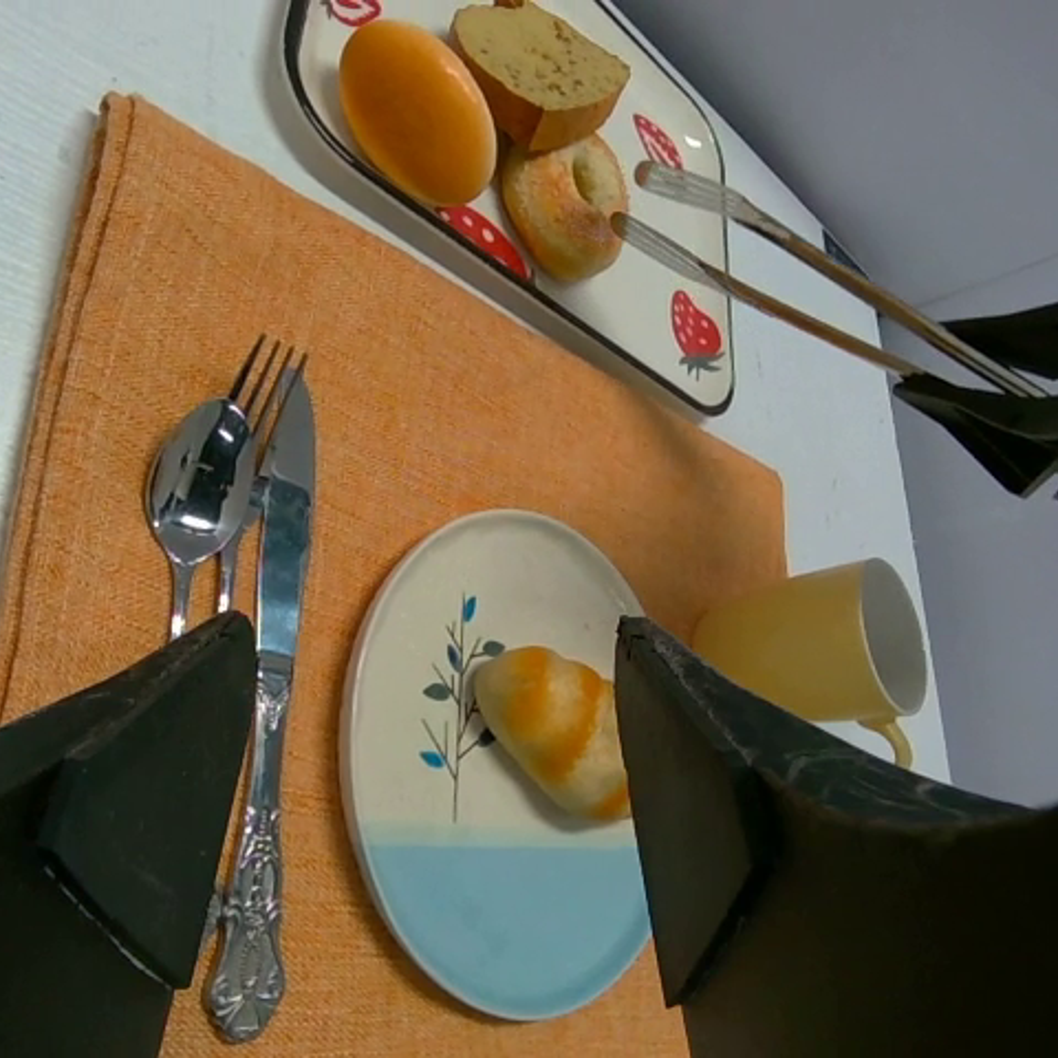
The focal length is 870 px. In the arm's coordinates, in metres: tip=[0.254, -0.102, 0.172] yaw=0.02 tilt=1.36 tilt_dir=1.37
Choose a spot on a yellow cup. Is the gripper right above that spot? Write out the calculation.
Yellow cup: pixel (825, 644)
Where the gripper would land: (72, 731)
Gap right in the image ≈ 0.319 m
Gap up in the image ≈ 0.069 m
Image right, in the arm's axes = (cos(yaw), sin(yaw)) = (cos(0.02), sin(0.02)) = (1.000, 0.020)
Image up, in the arm's axes = (-sin(yaw), cos(yaw)) = (-0.020, 1.000)
Move = gap right × image right + gap up × image up = 0.319 × (1.000, 0.020) + 0.069 × (-0.020, 1.000) = (0.318, 0.075) m
Target = tip + move = (0.254, -0.102) + (0.318, 0.075) = (0.572, -0.027) m
Distance to move = √(0.318² + 0.075²) = 0.327 m
Lined up (within 0.02 m)? 0.327 ≥ 0.02, so no
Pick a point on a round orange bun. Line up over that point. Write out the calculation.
Round orange bun: pixel (415, 104)
Where the gripper would land: (72, 731)
Gap right in the image ≈ 0.080 m
Gap up in the image ≈ 0.270 m
Image right, in the arm's axes = (cos(yaw), sin(yaw)) = (cos(0.02), sin(0.02)) = (1.000, 0.020)
Image up, in the arm's axes = (-sin(yaw), cos(yaw)) = (-0.020, 1.000)
Move = gap right × image right + gap up × image up = 0.080 × (1.000, 0.020) + 0.270 × (-0.020, 1.000) = (0.075, 0.272) m
Target = tip + move = (0.254, -0.102) + (0.075, 0.272) = (0.329, 0.170) m
Distance to move = √(0.075² + 0.272²) = 0.282 m
Lined up to begin with (within 0.02 m)? 0.282 ≥ 0.02, so no
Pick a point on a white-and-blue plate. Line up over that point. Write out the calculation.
White-and-blue plate: pixel (516, 902)
Where the gripper would land: (72, 731)
Gap right in the image ≈ 0.181 m
Gap up in the image ≈ -0.049 m
Image right, in the arm's axes = (cos(yaw), sin(yaw)) = (cos(0.02), sin(0.02)) = (1.000, 0.020)
Image up, in the arm's axes = (-sin(yaw), cos(yaw)) = (-0.020, 1.000)
Move = gap right × image right + gap up × image up = 0.181 × (1.000, 0.020) + (-0.049) × (-0.020, 1.000) = (0.182, -0.045) m
Target = tip + move = (0.254, -0.102) + (0.182, -0.045) = (0.436, -0.147) m
Distance to move = √(0.182² + (-0.045)²) = 0.187 m
Lined up to begin with (within 0.02 m)? 0.187 ≥ 0.02, so no
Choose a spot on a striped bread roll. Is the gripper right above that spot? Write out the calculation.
Striped bread roll: pixel (547, 706)
Where the gripper would land: (72, 731)
Gap right in the image ≈ 0.164 m
Gap up in the image ≈ 0.024 m
Image right, in the arm's axes = (cos(yaw), sin(yaw)) = (cos(0.02), sin(0.02)) = (1.000, 0.020)
Image up, in the arm's axes = (-sin(yaw), cos(yaw)) = (-0.020, 1.000)
Move = gap right × image right + gap up × image up = 0.164 × (1.000, 0.020) + 0.024 × (-0.020, 1.000) = (0.164, 0.027) m
Target = tip + move = (0.254, -0.102) + (0.164, 0.027) = (0.418, -0.075) m
Distance to move = √(0.164² + 0.027²) = 0.166 m
Lined up (within 0.02 m)? 0.166 ≥ 0.02, so no
